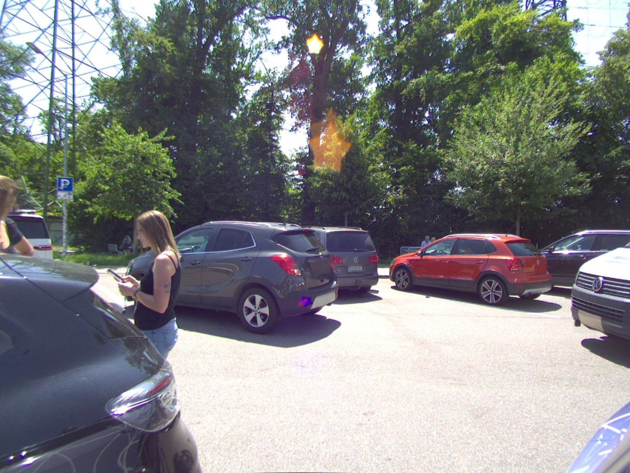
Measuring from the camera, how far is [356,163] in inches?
720

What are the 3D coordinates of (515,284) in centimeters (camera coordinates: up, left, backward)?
(-93, -403, -803)

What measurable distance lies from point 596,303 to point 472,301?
3347 mm

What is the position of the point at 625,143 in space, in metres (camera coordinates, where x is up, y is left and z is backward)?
(4.32, -15.02, -19.43)

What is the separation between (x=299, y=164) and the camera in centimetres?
2839

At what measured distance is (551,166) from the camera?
17.8m

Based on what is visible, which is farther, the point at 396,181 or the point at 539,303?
the point at 396,181

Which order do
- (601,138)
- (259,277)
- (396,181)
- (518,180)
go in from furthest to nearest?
(396,181) → (601,138) → (518,180) → (259,277)

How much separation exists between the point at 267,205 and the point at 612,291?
25633mm

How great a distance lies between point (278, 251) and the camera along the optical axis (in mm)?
5770

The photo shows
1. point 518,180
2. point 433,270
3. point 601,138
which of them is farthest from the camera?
point 601,138

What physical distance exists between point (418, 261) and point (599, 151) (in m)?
19.0

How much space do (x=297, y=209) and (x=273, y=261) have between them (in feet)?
88.7

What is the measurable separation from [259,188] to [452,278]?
23.4 metres

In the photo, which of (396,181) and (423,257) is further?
(396,181)

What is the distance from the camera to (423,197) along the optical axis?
85.8 feet

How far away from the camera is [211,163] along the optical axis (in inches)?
1084

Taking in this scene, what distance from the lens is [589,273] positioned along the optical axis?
218 inches

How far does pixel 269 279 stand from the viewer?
5.70 meters

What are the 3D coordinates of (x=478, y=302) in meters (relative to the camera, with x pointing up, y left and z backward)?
(-1.36, -3.47, -8.49)

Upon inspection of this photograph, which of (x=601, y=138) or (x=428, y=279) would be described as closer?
(x=428, y=279)

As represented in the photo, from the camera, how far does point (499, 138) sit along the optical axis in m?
17.8

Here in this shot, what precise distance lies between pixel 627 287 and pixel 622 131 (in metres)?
22.3
